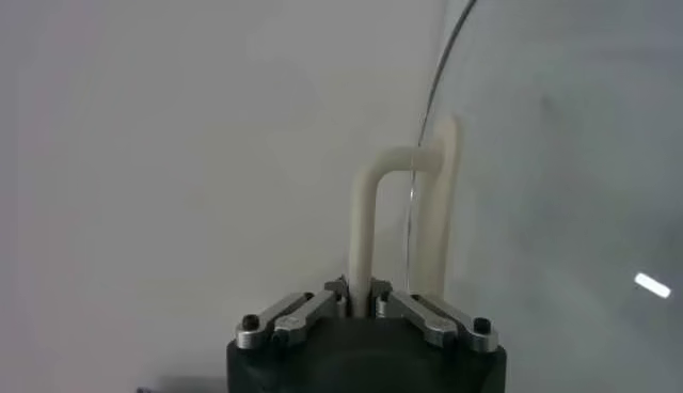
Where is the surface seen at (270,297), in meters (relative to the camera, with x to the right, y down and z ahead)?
(-0.127, 0.172, 0.612)

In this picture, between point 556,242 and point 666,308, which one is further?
point 556,242

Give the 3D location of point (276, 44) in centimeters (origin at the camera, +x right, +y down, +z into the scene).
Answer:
(-8.7, -20.1, 45.7)

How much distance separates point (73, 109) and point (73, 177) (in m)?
0.103

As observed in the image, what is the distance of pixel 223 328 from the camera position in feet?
2.083

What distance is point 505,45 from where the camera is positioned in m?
0.294

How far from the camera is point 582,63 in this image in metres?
0.205

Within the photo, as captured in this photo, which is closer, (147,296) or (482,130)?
(482,130)

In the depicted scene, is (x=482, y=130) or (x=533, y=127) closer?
(x=533, y=127)

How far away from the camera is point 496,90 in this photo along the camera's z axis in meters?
0.305

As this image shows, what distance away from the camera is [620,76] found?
6.99 inches

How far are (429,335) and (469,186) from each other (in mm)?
229

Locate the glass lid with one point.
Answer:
(556, 160)

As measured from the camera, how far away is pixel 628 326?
0.547 feet

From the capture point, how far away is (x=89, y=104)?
477 millimetres

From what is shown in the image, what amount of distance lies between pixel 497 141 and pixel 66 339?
76.4 cm

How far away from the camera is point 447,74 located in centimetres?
42.5

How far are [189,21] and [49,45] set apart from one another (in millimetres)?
182
